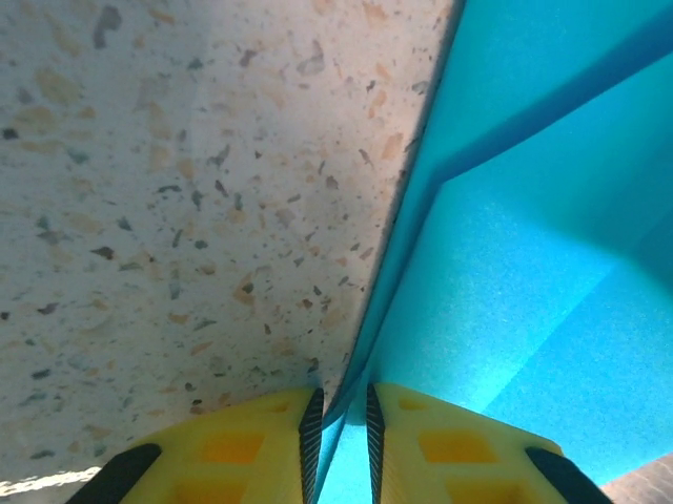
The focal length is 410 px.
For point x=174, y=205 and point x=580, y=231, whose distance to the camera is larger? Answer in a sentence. Ranking point x=174, y=205 and point x=580, y=231 by depth, the farther comes out as point x=580, y=231.
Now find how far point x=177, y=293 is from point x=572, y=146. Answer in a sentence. Point x=572, y=146 and point x=177, y=293 are 7.8 cm apart.
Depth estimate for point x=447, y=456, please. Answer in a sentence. Seen from the camera, point x=447, y=456 lies at a depth of 6.8 cm.
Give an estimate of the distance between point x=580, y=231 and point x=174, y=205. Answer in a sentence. The distance separating point x=580, y=231 and point x=174, y=205 is roughly 8.0 cm.
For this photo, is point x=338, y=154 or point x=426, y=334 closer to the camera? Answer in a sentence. Measured from the camera, the closer of point x=338, y=154 and point x=426, y=334 is point x=338, y=154.
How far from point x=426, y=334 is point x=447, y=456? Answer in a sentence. The Euclidean distance from point x=447, y=456 to point x=426, y=334 measures 2.8 cm.
